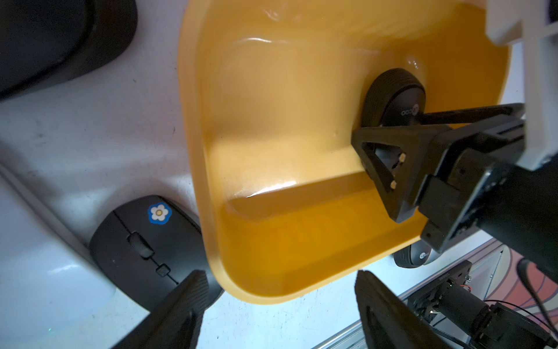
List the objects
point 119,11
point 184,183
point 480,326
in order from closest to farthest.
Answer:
point 119,11, point 184,183, point 480,326

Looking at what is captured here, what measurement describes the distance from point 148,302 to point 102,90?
121 mm

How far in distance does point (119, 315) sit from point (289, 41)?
0.745 ft

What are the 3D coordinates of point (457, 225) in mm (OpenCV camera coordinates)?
(106, 30, 116)

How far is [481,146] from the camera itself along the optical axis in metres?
0.114

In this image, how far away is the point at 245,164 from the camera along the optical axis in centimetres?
15.2

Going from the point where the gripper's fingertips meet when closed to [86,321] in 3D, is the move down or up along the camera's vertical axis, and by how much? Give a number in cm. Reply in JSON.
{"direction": "down", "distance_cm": 4.9}

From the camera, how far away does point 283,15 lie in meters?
0.124

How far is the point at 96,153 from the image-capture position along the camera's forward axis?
0.114 metres

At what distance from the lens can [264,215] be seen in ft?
0.563

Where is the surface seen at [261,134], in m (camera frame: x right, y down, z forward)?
(-0.014, -0.027, 0.150)

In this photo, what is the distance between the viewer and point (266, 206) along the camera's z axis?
17.0cm

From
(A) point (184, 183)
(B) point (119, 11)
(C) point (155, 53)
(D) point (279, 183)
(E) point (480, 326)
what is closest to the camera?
(B) point (119, 11)

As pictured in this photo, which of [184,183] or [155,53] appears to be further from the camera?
[184,183]

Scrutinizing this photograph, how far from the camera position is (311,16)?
0.420 ft

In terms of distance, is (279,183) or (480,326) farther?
(480,326)

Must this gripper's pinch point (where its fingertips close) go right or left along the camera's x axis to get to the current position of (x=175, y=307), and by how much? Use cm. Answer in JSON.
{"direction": "left", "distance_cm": 3.9}

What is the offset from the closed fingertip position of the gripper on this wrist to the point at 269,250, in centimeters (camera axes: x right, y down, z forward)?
(-0.8, 0.6, 5.4)

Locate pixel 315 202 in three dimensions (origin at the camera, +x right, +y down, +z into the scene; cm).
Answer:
(3.5, 2.8, 19.2)

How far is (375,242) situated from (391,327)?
102 mm

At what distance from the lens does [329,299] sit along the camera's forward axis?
25.3 centimetres

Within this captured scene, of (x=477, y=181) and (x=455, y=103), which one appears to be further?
(x=455, y=103)

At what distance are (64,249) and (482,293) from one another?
2.842ft

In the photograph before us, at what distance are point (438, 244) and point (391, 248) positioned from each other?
0.033 m

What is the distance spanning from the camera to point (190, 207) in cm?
14.5

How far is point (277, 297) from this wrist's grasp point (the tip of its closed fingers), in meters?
0.029

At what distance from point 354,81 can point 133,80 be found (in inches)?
6.39
